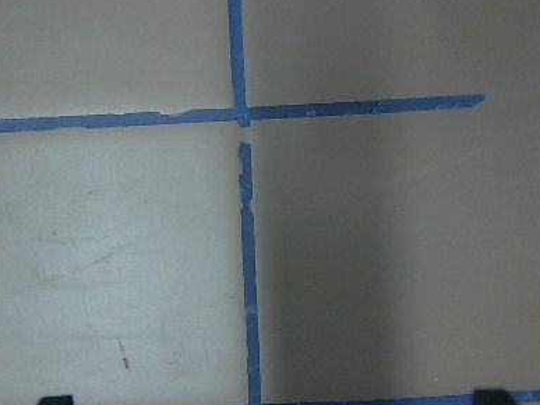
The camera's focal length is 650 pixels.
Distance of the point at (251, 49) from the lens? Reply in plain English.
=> Measured from the camera, the point at (251, 49) is 0.480 m away.
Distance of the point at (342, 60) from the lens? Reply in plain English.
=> Measured from the camera, the point at (342, 60) is 0.486 m away.
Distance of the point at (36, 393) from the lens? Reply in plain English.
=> Measured from the camera, the point at (36, 393) is 0.516 m away.
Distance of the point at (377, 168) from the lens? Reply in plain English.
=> Measured from the camera, the point at (377, 168) is 0.502 m away.
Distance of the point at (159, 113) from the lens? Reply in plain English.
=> Measured from the camera, the point at (159, 113) is 0.485 m away.
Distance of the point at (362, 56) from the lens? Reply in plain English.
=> Measured from the camera, the point at (362, 56) is 0.486 m away.
